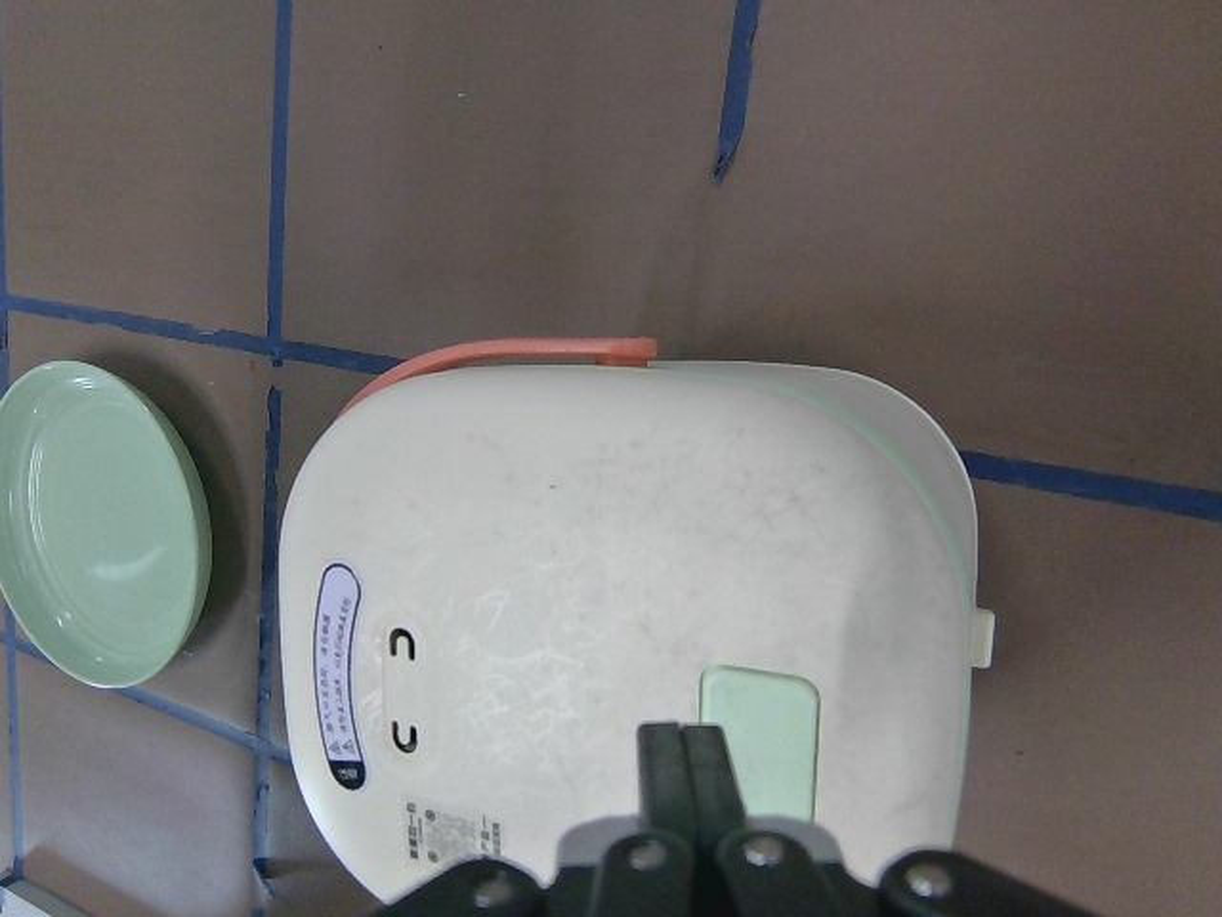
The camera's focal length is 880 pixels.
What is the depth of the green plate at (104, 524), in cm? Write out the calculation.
Actual size: about 20.0 cm
Opposite edges: (105, 371), (105, 686)
Size in the image = 686 - 371 = 315 px
Depth = focal length * actual size / size in the image = 880 * 20.0 / 315 = 55.9 cm
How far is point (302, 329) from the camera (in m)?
0.469
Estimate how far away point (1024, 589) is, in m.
0.336
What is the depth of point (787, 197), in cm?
35.4
